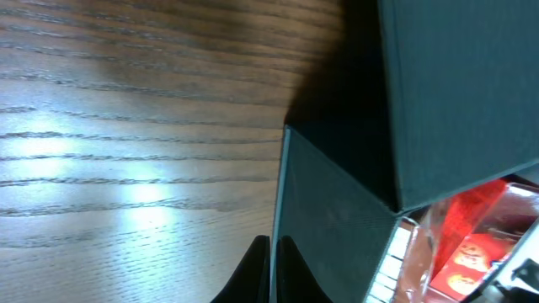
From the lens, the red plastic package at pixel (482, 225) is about 0.18 metres away.
